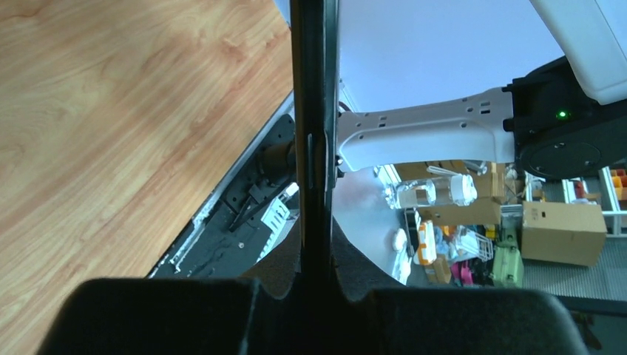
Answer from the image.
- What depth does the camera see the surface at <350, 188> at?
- 69.2 centimeters
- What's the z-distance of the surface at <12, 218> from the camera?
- 26.9 centimeters
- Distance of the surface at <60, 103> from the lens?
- 30.4 centimeters
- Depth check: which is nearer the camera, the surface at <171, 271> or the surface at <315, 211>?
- the surface at <315, 211>
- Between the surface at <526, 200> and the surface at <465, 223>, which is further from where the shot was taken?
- the surface at <526, 200>
